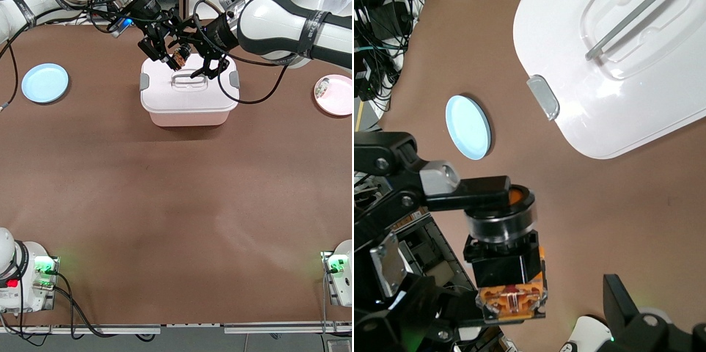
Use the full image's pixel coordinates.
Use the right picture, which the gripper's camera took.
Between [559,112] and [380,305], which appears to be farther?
[559,112]

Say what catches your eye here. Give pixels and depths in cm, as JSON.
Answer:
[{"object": "orange switch", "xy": [505, 253], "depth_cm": 22.2}]

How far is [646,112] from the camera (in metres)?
0.314

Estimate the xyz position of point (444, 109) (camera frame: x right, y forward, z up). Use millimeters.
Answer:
(-262, 873, 203)

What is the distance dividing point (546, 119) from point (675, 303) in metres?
0.470

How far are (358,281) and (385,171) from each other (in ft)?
0.344

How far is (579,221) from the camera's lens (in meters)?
0.669

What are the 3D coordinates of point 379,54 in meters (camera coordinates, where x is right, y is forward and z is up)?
(-0.496, 0.943, 0.400)

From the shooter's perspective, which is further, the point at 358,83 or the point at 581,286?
the point at 358,83

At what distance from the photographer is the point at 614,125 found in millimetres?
345

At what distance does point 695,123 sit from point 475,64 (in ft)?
1.678

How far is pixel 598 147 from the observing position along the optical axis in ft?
1.219

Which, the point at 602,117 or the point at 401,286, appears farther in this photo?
the point at 602,117

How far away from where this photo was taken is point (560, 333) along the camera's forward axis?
0.942m

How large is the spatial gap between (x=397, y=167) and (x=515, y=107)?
1.606ft

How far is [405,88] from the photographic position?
0.979m

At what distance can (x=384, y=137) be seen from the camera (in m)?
0.207

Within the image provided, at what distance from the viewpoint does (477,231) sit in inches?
8.57
